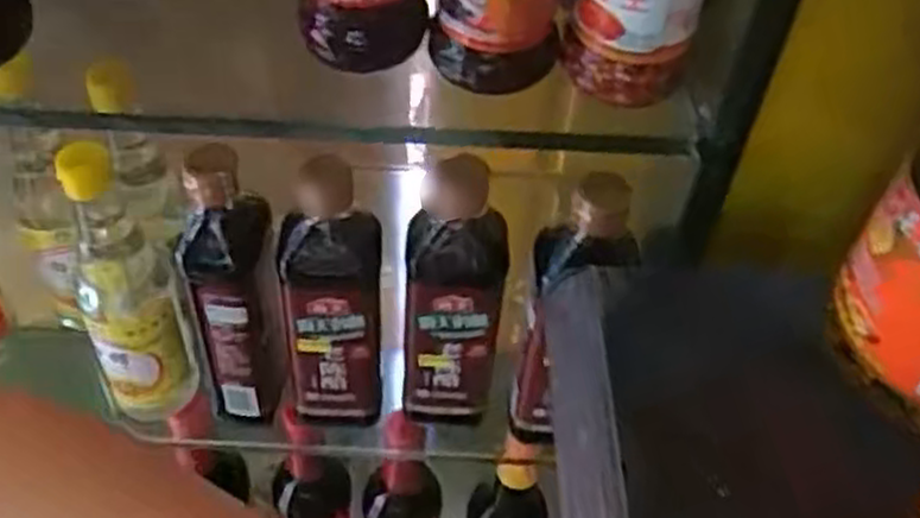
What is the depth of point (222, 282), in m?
0.550
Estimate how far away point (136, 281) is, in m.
0.533
